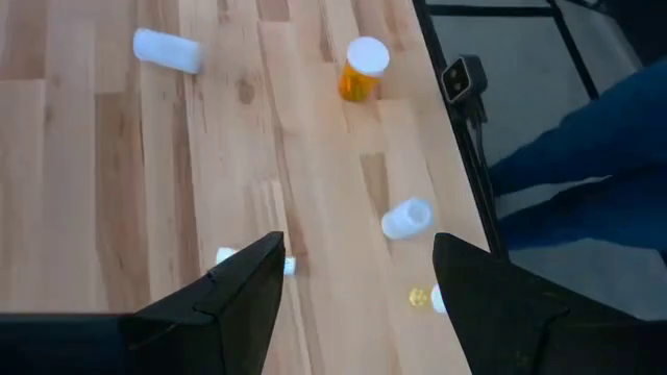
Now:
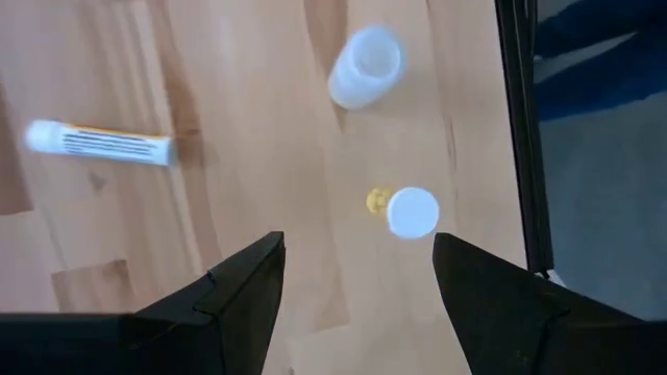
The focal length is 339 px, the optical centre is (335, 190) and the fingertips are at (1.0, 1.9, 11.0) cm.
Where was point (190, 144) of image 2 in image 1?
[301, 261]
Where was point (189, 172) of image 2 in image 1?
[300, 279]
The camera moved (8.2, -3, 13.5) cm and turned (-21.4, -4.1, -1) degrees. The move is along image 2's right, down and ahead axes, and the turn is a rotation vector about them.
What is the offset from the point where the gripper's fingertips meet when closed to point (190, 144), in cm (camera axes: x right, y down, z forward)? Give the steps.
Same point in image 1: (301, 261)
Lens distortion: small
With the camera's turn undone = (301, 261) rotated by (21.4, 4.1, 1) degrees = (326, 132)
Shift in x = 326 − 190 = 136 px
Pixels from centre = 326 − 335 = -9 px
Depth = (focal length × move right − pixels from centre × move ahead) ÷ shift = (339 × 8.2 − (-9) × 13.5) ÷ 136 = (2779.8 − (-121.5)) ÷ 136 = 2901.3 ÷ 136 = 21.3 cm
Right of the camera = (x − centre x) × depth ÷ focal length = (190 − 335) × 21.3 ÷ 339 = -9.1 cm
Down from the camera = (y − centre y) × depth ÷ focal length = (144 − 190) × 21.3 ÷ 339 = -2.9 cm
Offset = (right, down, depth) − fingertips = (-9.1, -2.9, 21.3) − (1.0, 1.9, 11.0) = (-10.1, -4.8, 10.3) cm
If I closed now, would that point be between the fingertips? no
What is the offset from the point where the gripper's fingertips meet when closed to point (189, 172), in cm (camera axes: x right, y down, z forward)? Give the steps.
Same point in image 1: (300, 279)
Lens distortion: small
With the camera's turn undone = (300, 279) rotated by (21.4, 4.1, 1) degrees = (325, 150)
Shift in x = 325 − 189 = 136 px
Pixels from centre = 325 − 335 = -10 px
Depth = (focal length × move right − pixels from centre × move ahead) ÷ shift = (339 × 8.2 − (-10) × 13.5) ÷ 136 = (2779.8 − (-135)) ÷ 136 = 2914.8 ÷ 136 = 21.4 cm
Right of the camera ≈ -9.4 cm
Down from the camera ≈ -1.2 cm
Offset = (right, down, depth) − fingertips = (-9.4, -1.2, 21.4) − (1.0, 1.9, 11.0) = (-10.4, -3.1, 10.4) cm
If I closed now, would that point be between the fingertips? no
